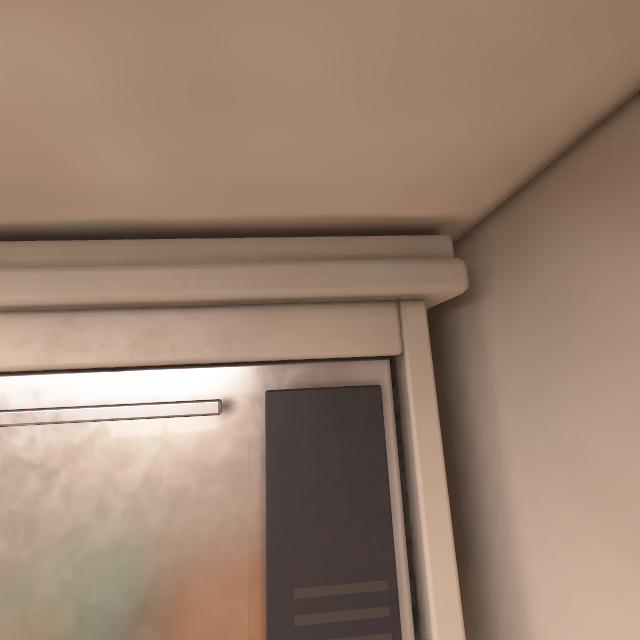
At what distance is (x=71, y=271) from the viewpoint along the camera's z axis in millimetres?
455

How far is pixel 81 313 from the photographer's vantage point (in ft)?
1.579

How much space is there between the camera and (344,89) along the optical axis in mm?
277

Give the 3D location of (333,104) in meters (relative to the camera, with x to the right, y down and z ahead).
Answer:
(0.016, -0.262, 0.292)

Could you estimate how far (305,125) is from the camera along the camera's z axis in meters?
0.317

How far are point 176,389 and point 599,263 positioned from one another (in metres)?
0.736

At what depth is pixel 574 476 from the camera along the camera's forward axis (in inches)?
14.87

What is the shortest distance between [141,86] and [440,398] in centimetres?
90.8

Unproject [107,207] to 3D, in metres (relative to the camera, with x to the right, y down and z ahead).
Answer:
(-0.406, -0.215, 0.460)

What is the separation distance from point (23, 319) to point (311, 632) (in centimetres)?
79.1

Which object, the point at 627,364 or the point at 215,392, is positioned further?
the point at 215,392

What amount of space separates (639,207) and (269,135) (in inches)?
18.69

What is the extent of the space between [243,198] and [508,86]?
0.403 metres

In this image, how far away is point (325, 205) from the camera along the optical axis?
0.482 meters

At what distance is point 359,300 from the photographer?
52.2 centimetres

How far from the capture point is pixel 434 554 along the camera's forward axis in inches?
17.26

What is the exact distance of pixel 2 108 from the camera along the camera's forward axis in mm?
281

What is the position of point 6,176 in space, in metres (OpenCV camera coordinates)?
(-0.492, -0.225, 0.378)

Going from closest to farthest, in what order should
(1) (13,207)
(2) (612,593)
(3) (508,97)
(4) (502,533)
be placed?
(3) (508,97), (2) (612,593), (1) (13,207), (4) (502,533)

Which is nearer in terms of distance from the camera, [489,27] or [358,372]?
[489,27]

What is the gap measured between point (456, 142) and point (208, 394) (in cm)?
61.2

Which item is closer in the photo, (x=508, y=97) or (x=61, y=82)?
(x=61, y=82)

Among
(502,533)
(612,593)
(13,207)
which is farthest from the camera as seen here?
(502,533)
